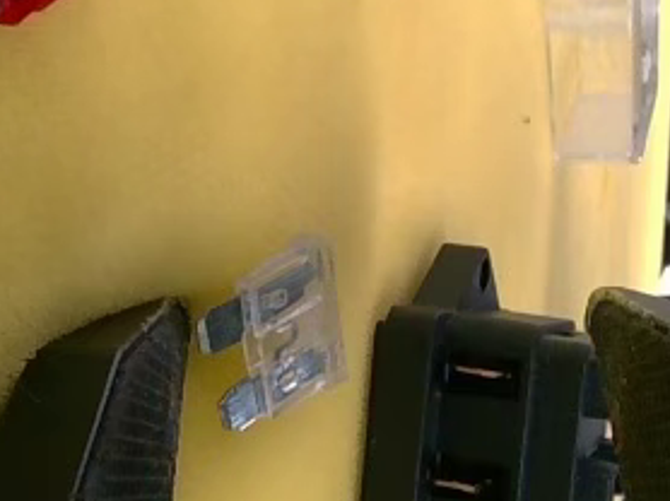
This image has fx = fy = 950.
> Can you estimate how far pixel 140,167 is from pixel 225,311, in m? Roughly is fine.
0.02 m.
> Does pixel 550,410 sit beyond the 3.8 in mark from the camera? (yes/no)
Yes.
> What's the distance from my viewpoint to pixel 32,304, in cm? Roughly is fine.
7 cm.
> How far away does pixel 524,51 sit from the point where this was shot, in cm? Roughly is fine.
22 cm.
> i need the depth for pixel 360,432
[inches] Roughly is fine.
6 in.
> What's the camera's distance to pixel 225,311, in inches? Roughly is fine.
4 in.
